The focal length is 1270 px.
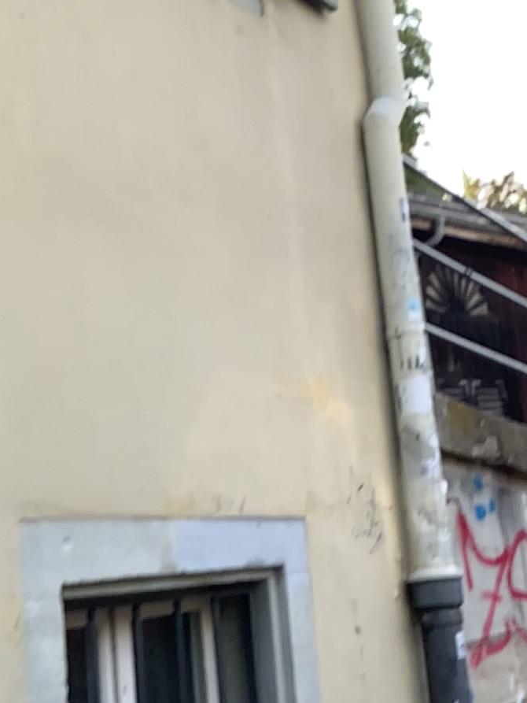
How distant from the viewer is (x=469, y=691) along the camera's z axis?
3.60 metres

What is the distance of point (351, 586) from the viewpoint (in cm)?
323

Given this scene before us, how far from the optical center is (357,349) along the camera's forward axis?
350 centimetres

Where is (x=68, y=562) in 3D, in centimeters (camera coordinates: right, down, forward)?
(-36, 39, 239)

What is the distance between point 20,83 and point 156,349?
2.05 ft

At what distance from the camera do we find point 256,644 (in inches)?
118

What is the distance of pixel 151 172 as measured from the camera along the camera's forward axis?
280 centimetres

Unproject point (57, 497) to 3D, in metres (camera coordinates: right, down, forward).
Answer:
(-0.38, 0.27, 2.35)

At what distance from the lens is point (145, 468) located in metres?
2.60

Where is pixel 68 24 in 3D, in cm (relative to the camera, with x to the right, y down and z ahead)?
(-41, -68, 263)

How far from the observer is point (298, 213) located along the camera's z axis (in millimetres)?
3386

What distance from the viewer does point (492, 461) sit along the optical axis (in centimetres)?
433

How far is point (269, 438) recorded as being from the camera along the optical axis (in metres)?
3.04
